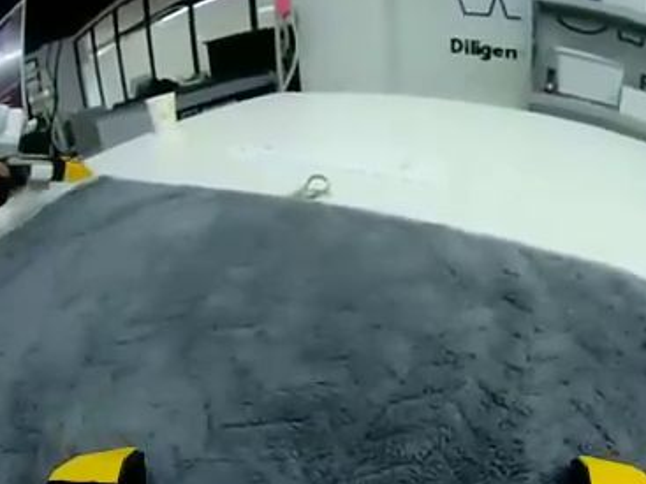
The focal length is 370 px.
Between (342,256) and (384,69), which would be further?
(384,69)

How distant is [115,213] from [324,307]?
27.9 cm

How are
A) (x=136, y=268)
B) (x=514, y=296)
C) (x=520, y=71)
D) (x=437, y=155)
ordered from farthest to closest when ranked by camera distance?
(x=520, y=71) → (x=437, y=155) → (x=136, y=268) → (x=514, y=296)

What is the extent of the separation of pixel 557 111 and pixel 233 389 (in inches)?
95.85

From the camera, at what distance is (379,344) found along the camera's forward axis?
6.33 inches

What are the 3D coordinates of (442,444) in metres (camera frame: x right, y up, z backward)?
(0.042, -0.071, -0.113)

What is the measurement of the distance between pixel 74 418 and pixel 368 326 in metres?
0.151

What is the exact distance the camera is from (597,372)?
126 millimetres

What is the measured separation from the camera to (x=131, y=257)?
10.17 inches

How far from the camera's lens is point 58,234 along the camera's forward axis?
0.327 meters

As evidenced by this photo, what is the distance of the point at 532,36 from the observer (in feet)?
6.125

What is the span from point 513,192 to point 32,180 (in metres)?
0.587

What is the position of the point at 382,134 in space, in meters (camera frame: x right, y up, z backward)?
(0.084, 0.157, -0.521)

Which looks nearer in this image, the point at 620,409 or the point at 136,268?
the point at 620,409

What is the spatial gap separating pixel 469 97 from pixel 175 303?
2.591 metres

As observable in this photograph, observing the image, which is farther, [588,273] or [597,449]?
[588,273]

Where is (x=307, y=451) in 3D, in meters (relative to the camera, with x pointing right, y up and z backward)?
(-0.006, -0.074, -0.117)

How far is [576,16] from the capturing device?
1.618 metres

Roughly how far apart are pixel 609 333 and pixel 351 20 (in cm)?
276.2

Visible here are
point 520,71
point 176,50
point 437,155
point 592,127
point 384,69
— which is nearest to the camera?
point 437,155

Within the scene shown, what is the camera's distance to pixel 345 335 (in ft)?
0.552

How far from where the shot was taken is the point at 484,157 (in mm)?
409

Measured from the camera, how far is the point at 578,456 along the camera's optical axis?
0.095 metres
